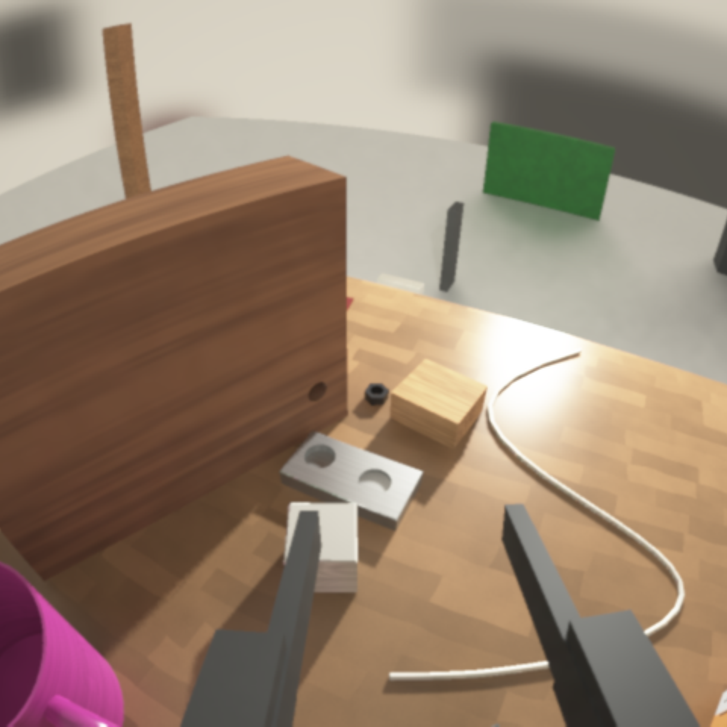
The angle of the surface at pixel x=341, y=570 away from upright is 1°.
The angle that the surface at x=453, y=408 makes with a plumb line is 90°.
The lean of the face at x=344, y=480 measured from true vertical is 90°.
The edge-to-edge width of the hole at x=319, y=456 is 0.7 inches.
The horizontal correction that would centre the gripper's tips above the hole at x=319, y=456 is 3.3 inches.
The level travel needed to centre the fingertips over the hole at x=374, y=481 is 2.3 inches.
